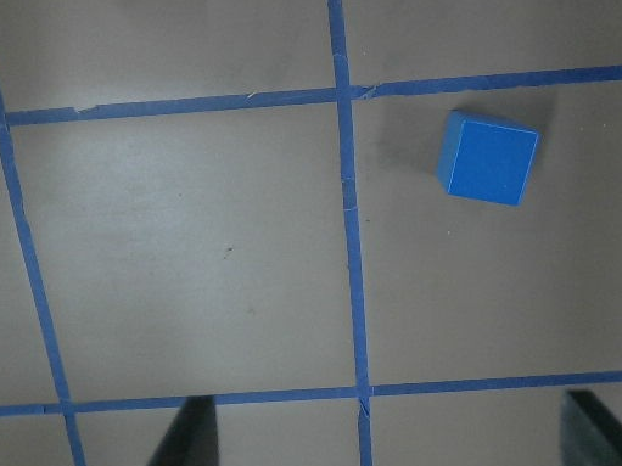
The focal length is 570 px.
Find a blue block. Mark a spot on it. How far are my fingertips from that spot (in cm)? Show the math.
Where the fingertips would meet: at (384, 405), depth ≈ 16.0 cm
Blue block: at (488, 152), depth ≈ 35.3 cm
Forward = object depth − fingertip depth = 35.3 − 16.0 = 19.3 cm
Right of the fingertips ≈ 7.9 cm
Down from the fingertips ≈ -8.8 cm
Total distance = √(forward² + right² + down²) = √(19.3² + 7.9² + (-8.8)²) = 22.6 cm
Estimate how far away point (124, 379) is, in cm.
45.7
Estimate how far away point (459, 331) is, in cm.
44.2
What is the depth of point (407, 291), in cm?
43.3
